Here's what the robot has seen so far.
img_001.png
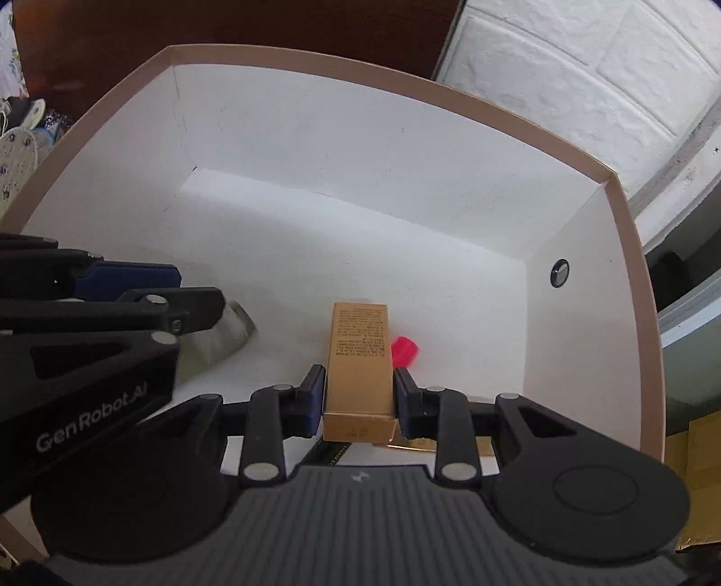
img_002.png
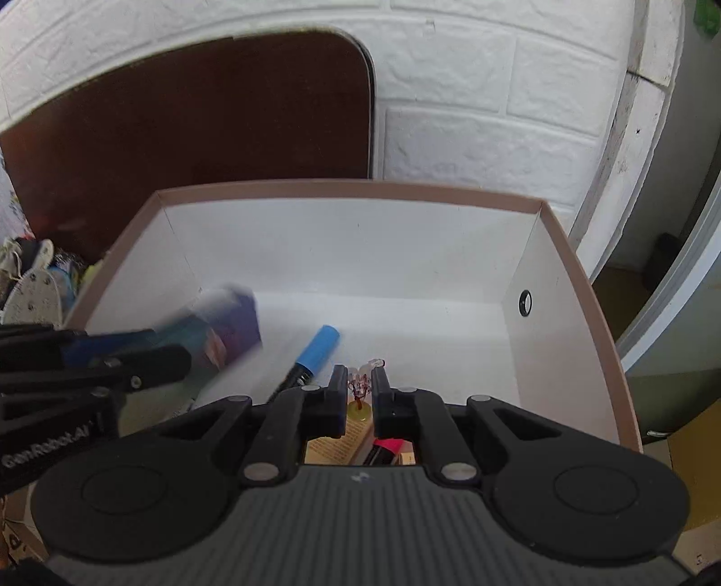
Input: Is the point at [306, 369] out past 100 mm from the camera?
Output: yes
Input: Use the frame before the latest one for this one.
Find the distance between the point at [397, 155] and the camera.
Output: 203 mm
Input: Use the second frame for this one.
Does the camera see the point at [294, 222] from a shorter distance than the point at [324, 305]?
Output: yes
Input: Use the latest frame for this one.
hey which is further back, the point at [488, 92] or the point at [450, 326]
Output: the point at [450, 326]
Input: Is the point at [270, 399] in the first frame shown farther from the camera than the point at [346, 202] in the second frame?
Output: no
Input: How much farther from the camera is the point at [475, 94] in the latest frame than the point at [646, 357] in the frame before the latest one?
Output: 102 mm
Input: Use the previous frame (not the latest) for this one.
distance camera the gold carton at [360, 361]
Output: 138 mm
